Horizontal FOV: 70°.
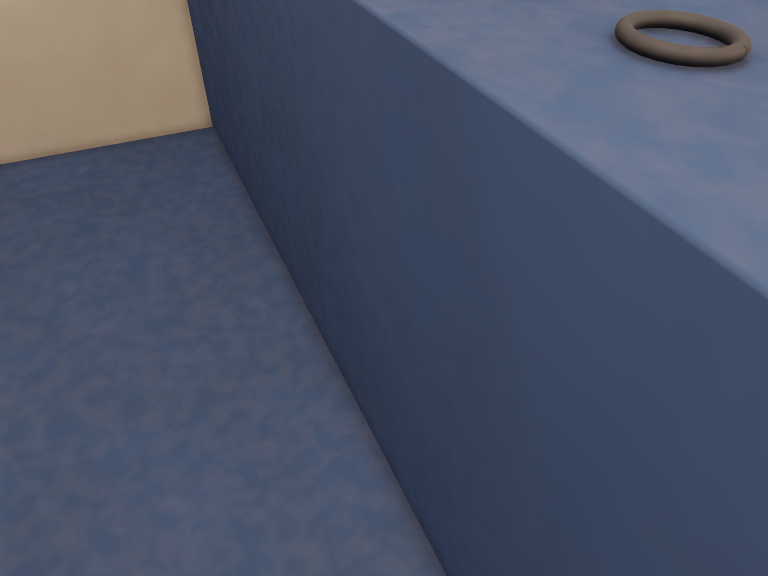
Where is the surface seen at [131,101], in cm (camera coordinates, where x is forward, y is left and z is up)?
(179.7, 83.0, 61.3)

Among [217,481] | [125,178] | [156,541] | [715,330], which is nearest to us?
[715,330]

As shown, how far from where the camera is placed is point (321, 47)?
0.721 meters

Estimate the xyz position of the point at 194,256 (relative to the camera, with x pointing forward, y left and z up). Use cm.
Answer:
(143.9, 49.9, 8.3)

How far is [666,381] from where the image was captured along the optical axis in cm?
33.5

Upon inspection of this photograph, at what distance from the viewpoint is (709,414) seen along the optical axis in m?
0.312

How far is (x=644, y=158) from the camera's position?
349 millimetres

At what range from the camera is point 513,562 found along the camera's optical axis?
0.620 meters

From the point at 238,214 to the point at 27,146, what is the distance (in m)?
0.776

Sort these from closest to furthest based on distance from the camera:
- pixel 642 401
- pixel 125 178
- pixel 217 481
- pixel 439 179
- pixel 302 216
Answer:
pixel 642 401 < pixel 439 179 < pixel 217 481 < pixel 302 216 < pixel 125 178

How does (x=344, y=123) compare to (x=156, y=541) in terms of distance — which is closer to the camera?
(x=344, y=123)

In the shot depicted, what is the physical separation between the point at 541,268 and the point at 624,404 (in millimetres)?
113

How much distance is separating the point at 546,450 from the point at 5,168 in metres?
1.902

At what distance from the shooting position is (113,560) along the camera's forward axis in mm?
882

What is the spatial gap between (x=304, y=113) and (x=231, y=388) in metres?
0.583

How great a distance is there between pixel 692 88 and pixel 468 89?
176 mm

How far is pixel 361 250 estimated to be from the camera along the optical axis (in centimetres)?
80.6

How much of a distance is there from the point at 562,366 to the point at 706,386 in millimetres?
128

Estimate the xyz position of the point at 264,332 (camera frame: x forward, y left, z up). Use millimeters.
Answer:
(1250, 273, -102)

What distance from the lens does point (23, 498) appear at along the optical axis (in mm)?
953

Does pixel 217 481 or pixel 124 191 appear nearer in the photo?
pixel 217 481

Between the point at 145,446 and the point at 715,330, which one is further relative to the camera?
the point at 145,446

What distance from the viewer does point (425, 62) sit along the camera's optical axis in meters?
0.490
